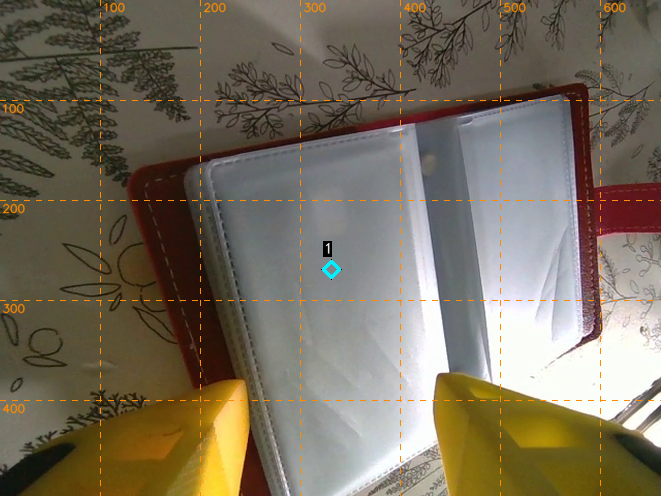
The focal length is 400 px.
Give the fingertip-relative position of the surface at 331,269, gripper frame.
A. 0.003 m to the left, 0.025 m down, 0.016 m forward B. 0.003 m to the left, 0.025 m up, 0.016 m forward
B.
